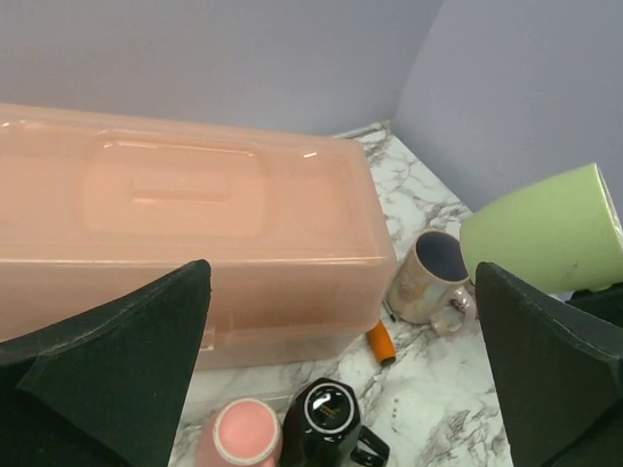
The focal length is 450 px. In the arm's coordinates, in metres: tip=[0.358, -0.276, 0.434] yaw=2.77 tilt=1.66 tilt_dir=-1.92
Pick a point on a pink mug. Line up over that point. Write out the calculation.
Pink mug: at (240, 443)
Where the gripper would land: (257, 464)
Offset right in the image ≈ -0.008 m
Offset up in the image ≈ 0.043 m
Image right, in the arm's axes = (cos(yaw), sin(yaw)) = (cos(2.77), sin(2.77)) = (-0.932, 0.363)
Image up, in the arm's axes = (-sin(yaw), cos(yaw)) = (-0.363, -0.932)
Move = offset right · image right + offset up · image up = -0.008 · (-0.932, 0.363) + 0.043 · (-0.363, -0.932) = (-0.008, -0.043) m
New position = tip + move = (0.358, -0.276) + (-0.008, -0.043) = (0.350, -0.319) m
Length of the move = √((-0.008)² + (-0.043)²) = 0.044 m
Lined up to begin with (within 0.02 m)? 0.044 ≥ 0.02, so no
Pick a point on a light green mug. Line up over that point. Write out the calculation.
Light green mug: at (553, 232)
Where the gripper would land: (257, 464)
Offset right in the image ≈ 0.150 m
Offset up in the image ≈ 0.103 m
Image right, in the arm's axes = (cos(yaw), sin(yaw)) = (cos(2.77), sin(2.77)) = (-0.932, 0.363)
Image up, in the arm's axes = (-sin(yaw), cos(yaw)) = (-0.363, -0.932)
Move = offset right · image right + offset up · image up = 0.150 · (-0.932, 0.363) + 0.103 · (-0.363, -0.932) = (-0.177, -0.042) m
New position = tip + move = (0.358, -0.276) + (-0.177, -0.042) = (0.181, -0.318) m
Length of the move = √((-0.177)² + (-0.042)²) = 0.182 m
Lined up to begin with (within 0.02 m)? 0.182 ≥ 0.02, so no
